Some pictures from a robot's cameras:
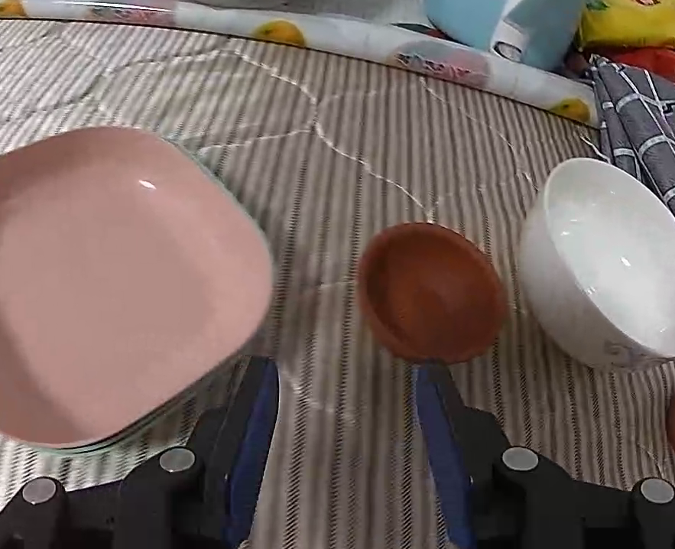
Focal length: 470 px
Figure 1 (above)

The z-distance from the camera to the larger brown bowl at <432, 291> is twenty-three centimetres.
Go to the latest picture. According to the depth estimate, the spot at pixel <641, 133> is twenty-nine centimetres from the camera.
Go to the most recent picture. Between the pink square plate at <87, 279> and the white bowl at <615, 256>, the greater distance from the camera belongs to the white bowl.
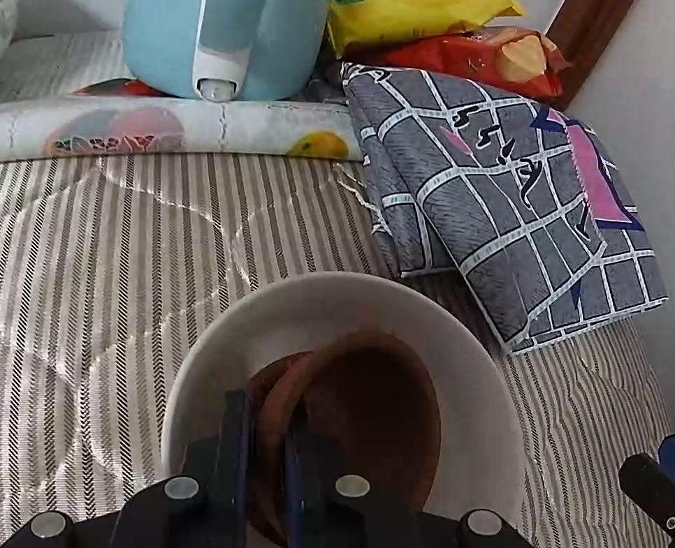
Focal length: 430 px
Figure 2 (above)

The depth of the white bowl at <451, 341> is sixteen centimetres.
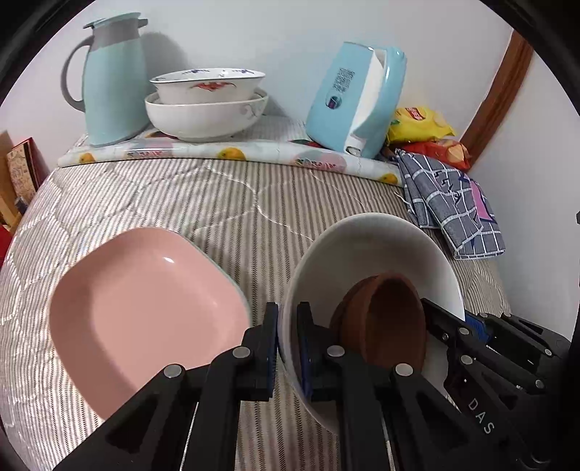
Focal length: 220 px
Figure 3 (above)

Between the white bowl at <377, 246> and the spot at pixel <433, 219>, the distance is twenty-three centimetres.
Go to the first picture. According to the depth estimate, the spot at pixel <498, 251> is twenty-seven centimetres from the camera.
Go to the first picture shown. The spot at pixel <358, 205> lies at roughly twenty-six centimetres from the camera.
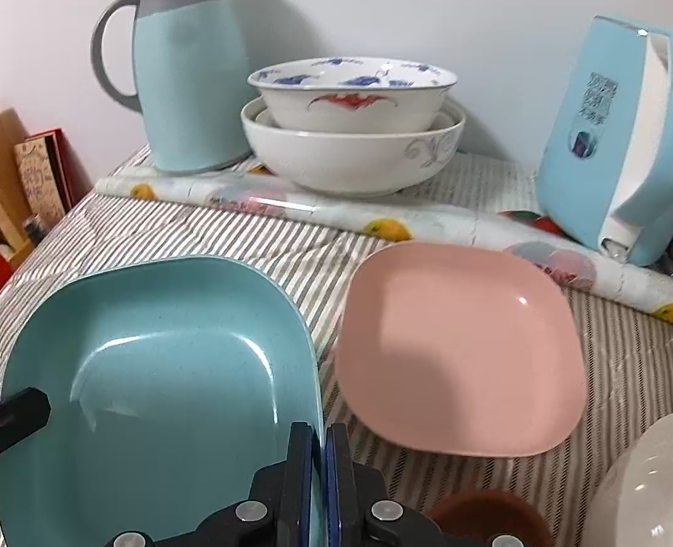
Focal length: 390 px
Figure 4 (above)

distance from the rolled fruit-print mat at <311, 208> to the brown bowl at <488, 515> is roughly twenty-four centimetres
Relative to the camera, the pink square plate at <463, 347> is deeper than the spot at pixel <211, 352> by seven centimetres.
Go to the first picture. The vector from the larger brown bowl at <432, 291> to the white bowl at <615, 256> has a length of thirteen centimetres.
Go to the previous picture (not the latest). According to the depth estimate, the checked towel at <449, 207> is twenty-seven centimetres from the camera.
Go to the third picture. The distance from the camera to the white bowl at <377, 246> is fourteen centimetres.
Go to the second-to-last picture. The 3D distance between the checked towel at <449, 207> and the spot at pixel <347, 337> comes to thirty centimetres.
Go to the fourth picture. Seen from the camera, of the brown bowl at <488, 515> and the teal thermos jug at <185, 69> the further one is the teal thermos jug.
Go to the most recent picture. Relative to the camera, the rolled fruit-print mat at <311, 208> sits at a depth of thirty centimetres.
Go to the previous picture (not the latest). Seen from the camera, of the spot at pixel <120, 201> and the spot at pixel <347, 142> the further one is the spot at pixel <347, 142>.
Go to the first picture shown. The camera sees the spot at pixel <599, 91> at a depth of thirty-three centimetres.
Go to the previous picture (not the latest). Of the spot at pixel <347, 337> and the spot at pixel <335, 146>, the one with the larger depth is the spot at pixel <335, 146>.
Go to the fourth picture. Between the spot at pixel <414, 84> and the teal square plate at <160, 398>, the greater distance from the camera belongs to the spot at pixel <414, 84>.
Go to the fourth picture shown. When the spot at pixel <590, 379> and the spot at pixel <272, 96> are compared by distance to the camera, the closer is the spot at pixel <590, 379>.
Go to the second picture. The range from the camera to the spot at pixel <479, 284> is twenty centimetres.
